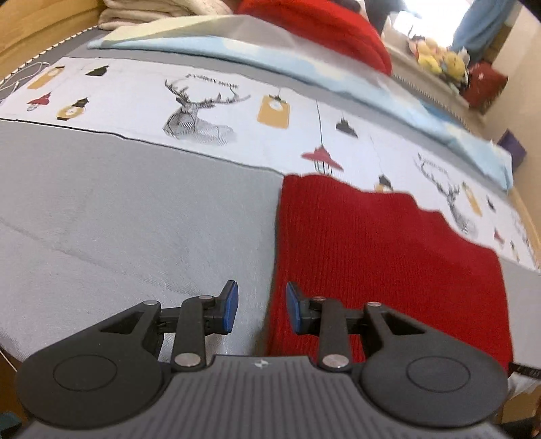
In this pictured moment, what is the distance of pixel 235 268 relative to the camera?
0.27 metres

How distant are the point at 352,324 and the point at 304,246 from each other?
18.2 cm

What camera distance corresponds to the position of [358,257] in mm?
279

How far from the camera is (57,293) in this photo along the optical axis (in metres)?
0.19

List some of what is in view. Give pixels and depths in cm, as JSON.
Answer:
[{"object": "red ribbed knit garment", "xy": [382, 263], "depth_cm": 28.3}, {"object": "light blue folded quilt", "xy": [304, 70], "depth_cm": 63.5}]

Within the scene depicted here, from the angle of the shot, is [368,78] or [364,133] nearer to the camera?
[364,133]

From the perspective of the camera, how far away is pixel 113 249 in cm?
24.0

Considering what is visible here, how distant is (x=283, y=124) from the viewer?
0.45 meters

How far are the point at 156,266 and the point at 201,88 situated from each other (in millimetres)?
395

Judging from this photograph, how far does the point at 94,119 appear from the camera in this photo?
1.118ft

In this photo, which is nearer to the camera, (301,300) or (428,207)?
(301,300)

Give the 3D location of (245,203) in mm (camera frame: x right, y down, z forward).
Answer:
(-23, -28, 321)

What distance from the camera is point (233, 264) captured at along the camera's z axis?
270 millimetres

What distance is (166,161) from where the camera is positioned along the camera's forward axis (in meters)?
0.33

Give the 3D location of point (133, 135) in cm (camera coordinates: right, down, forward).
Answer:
(-20.3, -14.2, 34.0)

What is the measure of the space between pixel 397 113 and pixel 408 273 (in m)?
0.62

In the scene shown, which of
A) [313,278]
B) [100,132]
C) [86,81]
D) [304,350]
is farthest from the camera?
[86,81]

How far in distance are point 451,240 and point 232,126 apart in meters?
0.45
